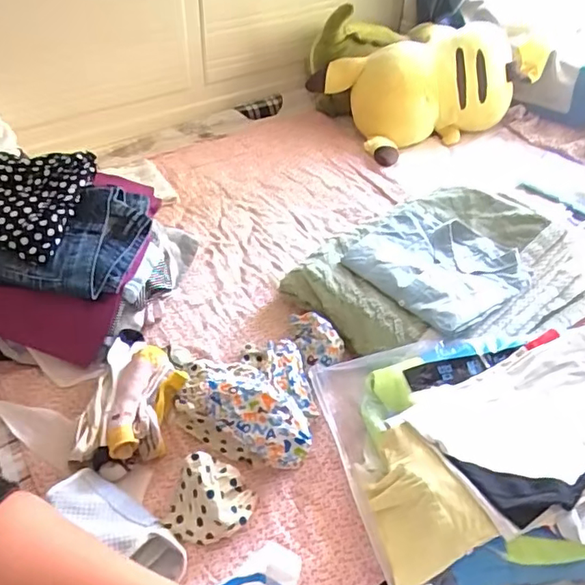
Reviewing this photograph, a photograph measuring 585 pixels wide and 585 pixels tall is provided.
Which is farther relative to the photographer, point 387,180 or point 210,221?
point 387,180

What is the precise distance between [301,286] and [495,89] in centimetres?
99.2

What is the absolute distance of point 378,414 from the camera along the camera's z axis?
2.632 feet

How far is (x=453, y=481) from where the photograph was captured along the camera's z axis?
66.5cm

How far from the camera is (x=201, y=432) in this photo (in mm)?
828

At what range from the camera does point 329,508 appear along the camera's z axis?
0.764 meters

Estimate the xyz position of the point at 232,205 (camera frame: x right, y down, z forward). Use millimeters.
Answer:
(-148, -213, 1300)

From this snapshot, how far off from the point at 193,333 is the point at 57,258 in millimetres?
272

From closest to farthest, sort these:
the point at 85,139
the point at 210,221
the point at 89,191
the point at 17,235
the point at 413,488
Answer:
the point at 413,488, the point at 17,235, the point at 89,191, the point at 210,221, the point at 85,139

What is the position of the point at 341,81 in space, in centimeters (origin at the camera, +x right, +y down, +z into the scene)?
(14.0, -60.4, 152.6)

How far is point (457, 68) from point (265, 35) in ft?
1.834

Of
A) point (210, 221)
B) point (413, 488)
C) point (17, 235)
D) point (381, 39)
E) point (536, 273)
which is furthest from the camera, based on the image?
point (381, 39)

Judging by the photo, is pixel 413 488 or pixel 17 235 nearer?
pixel 413 488

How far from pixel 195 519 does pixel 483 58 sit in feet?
4.633

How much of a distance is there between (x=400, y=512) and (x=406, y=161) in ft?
3.563

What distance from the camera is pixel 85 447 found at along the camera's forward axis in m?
0.753

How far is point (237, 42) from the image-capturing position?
1513mm

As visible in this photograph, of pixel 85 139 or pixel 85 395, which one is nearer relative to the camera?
pixel 85 395

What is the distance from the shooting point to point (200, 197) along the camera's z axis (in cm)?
133.4

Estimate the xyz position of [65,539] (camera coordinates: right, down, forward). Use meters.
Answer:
(-0.117, 0.128, 0.275)

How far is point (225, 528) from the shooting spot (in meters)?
0.715

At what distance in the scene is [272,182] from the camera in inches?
53.54

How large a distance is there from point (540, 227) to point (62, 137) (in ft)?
3.743
